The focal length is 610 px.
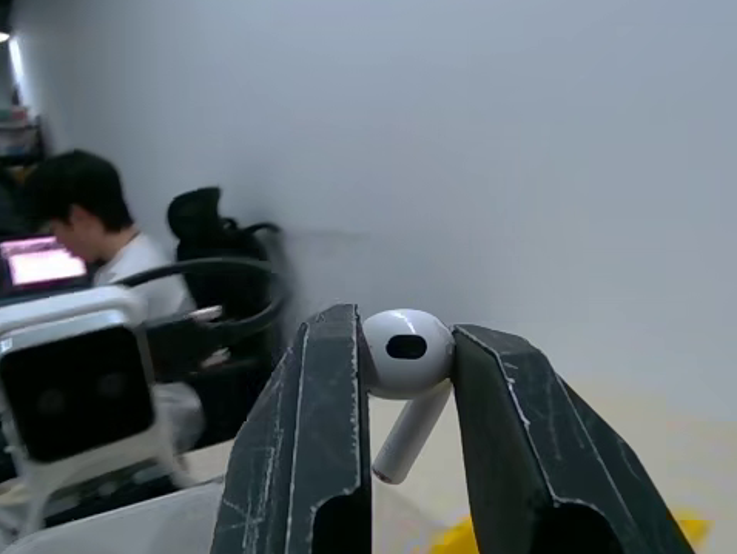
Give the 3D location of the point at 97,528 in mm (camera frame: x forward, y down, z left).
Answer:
(167, 71, 76)

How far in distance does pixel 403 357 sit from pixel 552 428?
0.036 metres

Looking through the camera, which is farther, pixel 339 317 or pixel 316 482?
pixel 339 317

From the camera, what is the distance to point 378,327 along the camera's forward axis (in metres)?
0.099

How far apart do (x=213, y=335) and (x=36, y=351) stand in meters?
0.060

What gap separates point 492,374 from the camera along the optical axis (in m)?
0.076

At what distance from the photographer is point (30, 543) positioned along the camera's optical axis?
0.164 meters

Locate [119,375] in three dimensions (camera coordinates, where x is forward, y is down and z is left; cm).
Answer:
(18.7, 3.1, 7.7)

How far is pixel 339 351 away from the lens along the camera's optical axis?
0.078 metres

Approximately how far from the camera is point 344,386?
0.070m

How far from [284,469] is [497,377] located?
2.9cm

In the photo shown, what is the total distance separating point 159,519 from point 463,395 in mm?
121

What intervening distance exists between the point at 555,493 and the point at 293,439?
0.027 metres

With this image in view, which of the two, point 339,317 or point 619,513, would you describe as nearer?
point 619,513

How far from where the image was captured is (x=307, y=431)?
2.51 inches

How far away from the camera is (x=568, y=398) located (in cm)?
7.0

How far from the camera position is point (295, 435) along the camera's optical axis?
63mm

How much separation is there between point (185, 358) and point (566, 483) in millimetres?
168

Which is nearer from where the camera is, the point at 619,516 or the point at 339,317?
the point at 619,516

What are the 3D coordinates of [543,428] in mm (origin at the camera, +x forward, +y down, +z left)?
(66, 17, -19)

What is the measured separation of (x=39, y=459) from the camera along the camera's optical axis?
0.178m
